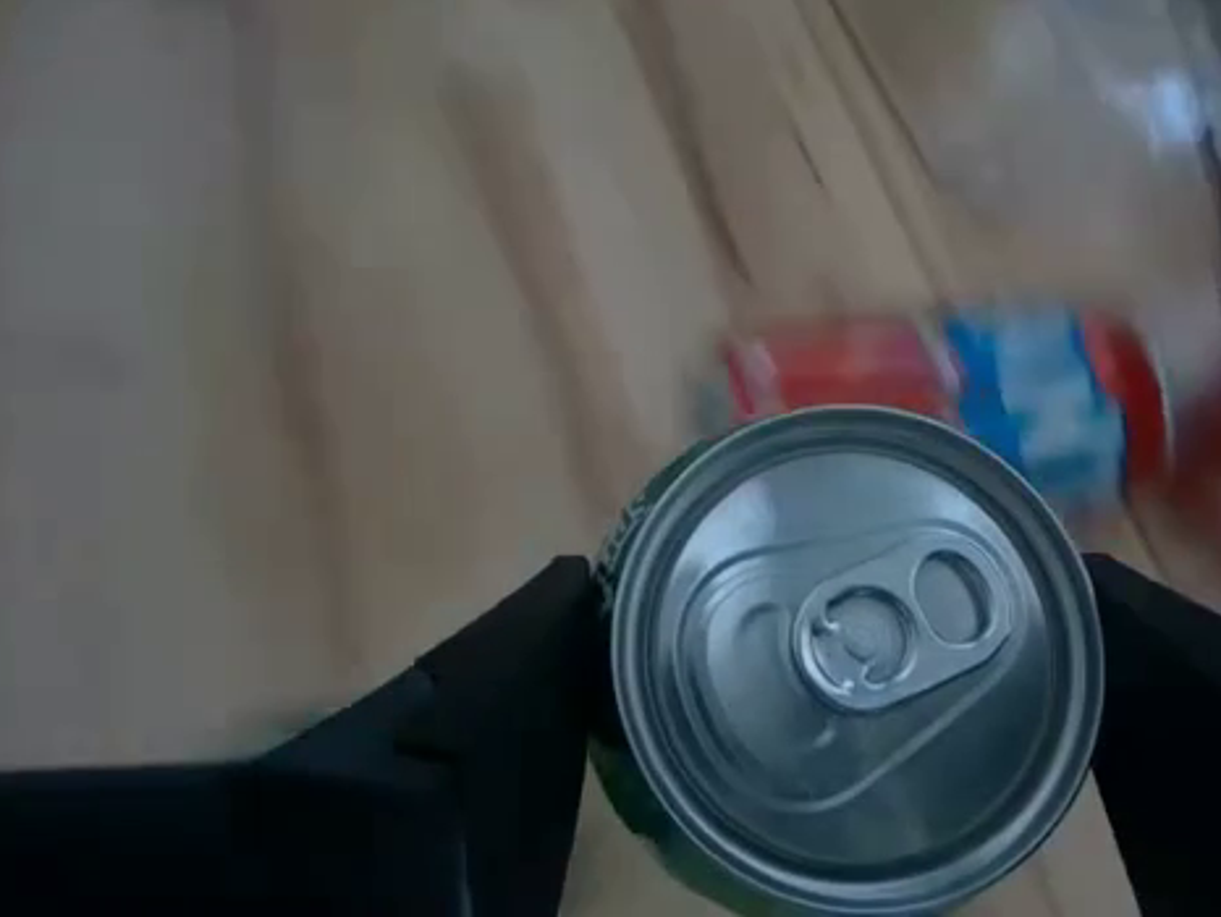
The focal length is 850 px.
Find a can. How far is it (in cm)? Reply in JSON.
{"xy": [852, 627], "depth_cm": 8.9}
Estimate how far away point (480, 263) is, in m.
0.288
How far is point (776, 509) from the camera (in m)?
0.094
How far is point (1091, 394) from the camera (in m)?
0.250
